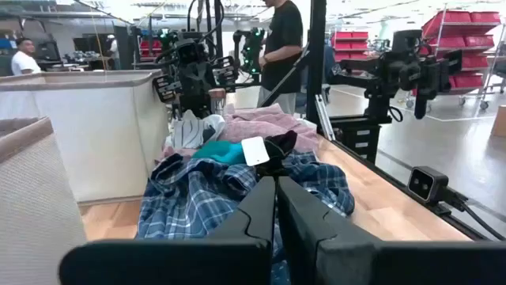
To avoid the plaid shirt at pixel (198, 189), the gripper should sidestep right.
the cloth at pixel (264, 122) is the destination; in depth from the camera, the plaid shirt at pixel (198, 189) goes farther
the on-screen vertical direction for getting the plaid shirt at pixel (198, 189) to the cloth at pixel (264, 122) is up
